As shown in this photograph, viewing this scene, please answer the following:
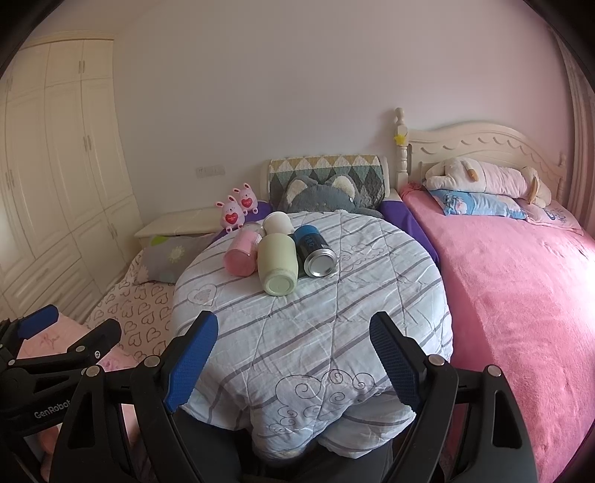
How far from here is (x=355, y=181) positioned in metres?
1.185

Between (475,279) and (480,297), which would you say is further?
(475,279)

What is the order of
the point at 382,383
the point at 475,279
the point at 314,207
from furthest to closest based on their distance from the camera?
the point at 314,207, the point at 475,279, the point at 382,383

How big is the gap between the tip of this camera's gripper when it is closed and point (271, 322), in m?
0.233

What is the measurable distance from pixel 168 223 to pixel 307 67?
1.497m

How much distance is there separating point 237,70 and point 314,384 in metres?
1.676

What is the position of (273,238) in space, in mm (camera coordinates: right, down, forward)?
(-36, -29, 433)

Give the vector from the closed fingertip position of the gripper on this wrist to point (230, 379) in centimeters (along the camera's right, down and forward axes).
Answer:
(-8.7, 13.7, 14.6)

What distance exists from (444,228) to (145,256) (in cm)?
167.8

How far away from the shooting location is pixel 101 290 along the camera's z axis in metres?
1.432

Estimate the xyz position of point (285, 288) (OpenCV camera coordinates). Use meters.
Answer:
(-0.014, 0.059, 0.391)

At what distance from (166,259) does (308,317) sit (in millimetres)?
1160

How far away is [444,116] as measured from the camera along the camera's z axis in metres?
1.013

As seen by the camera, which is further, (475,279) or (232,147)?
(232,147)

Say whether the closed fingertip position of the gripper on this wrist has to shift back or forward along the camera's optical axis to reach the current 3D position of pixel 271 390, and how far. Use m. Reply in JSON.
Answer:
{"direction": "forward", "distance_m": 0.129}

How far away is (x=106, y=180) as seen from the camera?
56.66 inches

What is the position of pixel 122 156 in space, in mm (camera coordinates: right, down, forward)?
(-1595, -913, 1563)

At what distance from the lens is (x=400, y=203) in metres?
1.089

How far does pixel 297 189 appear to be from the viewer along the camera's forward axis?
119.4 cm

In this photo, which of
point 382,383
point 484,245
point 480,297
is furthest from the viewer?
point 484,245

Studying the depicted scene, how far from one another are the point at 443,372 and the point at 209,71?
5.957 feet

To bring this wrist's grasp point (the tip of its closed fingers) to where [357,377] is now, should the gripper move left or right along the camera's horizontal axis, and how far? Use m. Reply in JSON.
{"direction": "right", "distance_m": 0.080}

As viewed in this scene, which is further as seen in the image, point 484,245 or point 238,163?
point 238,163

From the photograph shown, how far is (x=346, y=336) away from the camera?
0.303 metres

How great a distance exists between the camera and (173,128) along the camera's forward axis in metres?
1.407

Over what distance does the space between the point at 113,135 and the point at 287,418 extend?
7.784ft

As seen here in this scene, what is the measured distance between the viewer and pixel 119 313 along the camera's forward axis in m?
1.007
